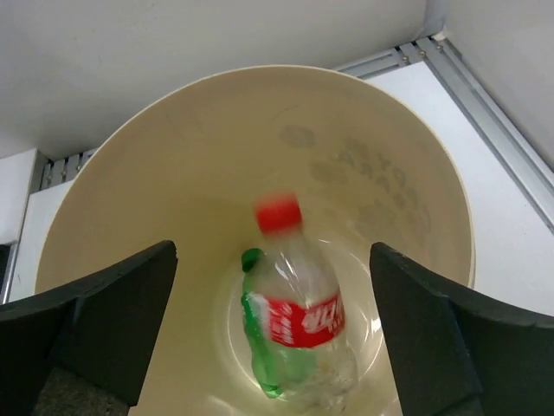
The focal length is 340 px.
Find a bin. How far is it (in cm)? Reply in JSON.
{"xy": [243, 134], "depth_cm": 27.9}
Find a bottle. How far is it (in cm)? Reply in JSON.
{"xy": [305, 366], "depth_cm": 23.6}
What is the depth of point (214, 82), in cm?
23.8
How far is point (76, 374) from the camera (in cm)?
8.0
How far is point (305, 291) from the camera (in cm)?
23.3
